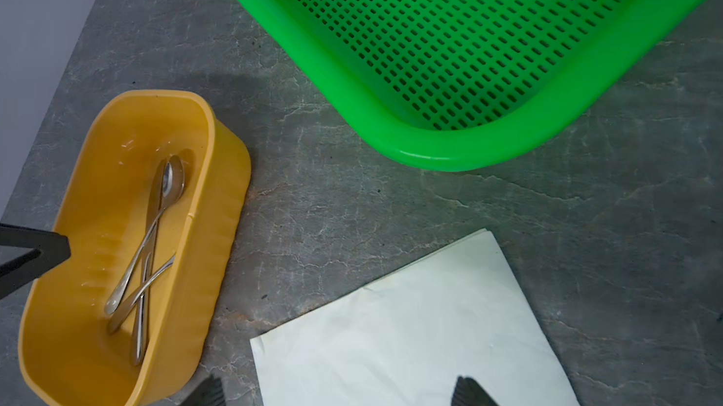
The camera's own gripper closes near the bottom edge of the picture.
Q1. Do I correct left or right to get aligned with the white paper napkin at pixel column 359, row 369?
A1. right

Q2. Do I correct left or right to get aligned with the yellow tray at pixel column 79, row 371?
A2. left

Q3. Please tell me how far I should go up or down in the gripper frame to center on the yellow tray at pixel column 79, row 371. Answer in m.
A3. 0.157 meters down

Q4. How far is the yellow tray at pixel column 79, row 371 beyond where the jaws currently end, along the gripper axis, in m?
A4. 0.134 meters

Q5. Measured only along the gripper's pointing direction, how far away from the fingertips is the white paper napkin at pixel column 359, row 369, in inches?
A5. 3.7 inches

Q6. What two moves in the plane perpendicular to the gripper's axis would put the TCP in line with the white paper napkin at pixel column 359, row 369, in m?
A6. 0.018 meters right, then 0.108 meters down

